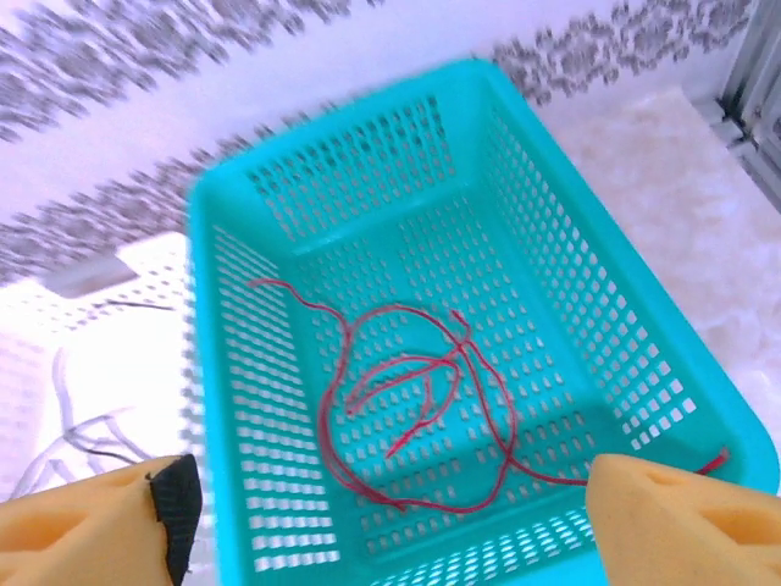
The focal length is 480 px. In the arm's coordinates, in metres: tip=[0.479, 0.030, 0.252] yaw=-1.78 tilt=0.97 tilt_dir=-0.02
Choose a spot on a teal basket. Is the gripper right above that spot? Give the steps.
Teal basket: at (430, 195)
Where the gripper would land: (495, 531)
Error right in the picture ≈ -0.031 m
Error up in the picture ≈ 0.279 m
Picture right, in the arm's axes = (cos(yaw), sin(yaw)) = (cos(-1.78), sin(-1.78)) = (-0.208, -0.978)
Picture up, in the arm's axes = (-sin(yaw), cos(yaw)) = (0.978, -0.208)
Move = error right × picture right + error up × picture up = -0.031 × (-0.208, -0.978) + 0.279 × (0.978, -0.208) = (0.279, -0.028) m
Goal = tip + move = (0.479, 0.030) + (0.279, -0.028) = (0.758, 0.002) m
Length of the move = √(0.279² + (-0.028)²) = 0.280 m
Lined up (within 0.02 m)? 0.280 ≥ 0.02, so no
